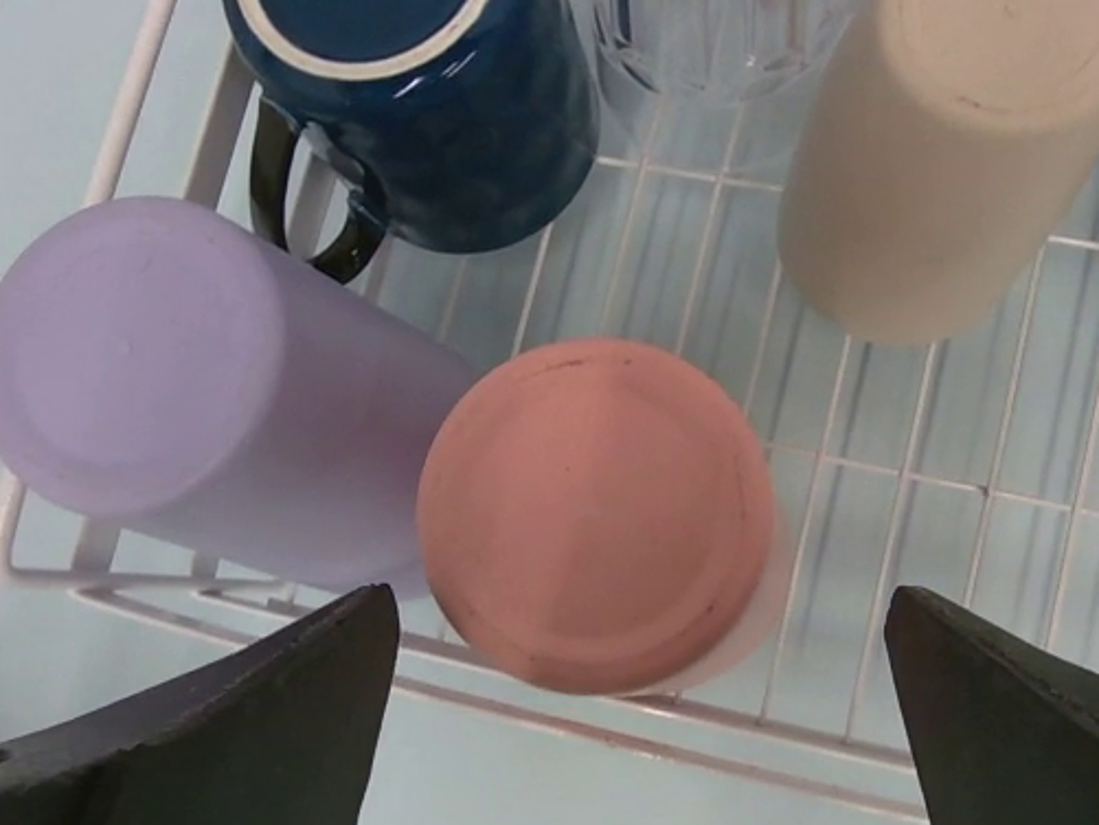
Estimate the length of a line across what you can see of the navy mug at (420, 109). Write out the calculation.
Actual size ≈ 10.0 cm
Endpoints: (254, 132), (593, 87)
Size in the image = √((593 − 254)² + (132 − 87)²) = 342 px
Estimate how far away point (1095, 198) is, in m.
0.308
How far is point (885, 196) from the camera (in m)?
0.199
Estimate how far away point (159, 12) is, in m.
0.195
